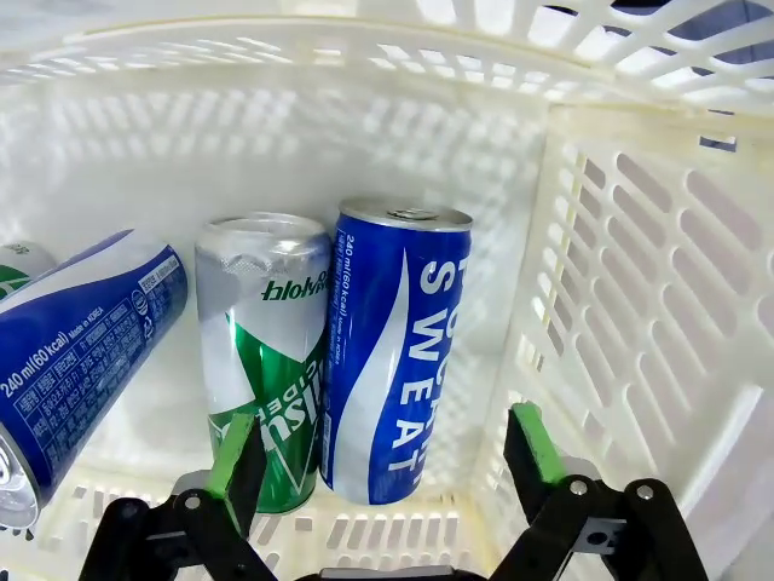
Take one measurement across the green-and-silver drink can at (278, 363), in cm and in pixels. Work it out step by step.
Physical span ≈ 4.7 cm
Edge pixels: (203, 363), (322, 363)
Span in the image = 322 - 203 = 119 px
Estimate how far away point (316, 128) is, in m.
0.171
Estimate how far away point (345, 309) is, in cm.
15.7
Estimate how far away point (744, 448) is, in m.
0.077
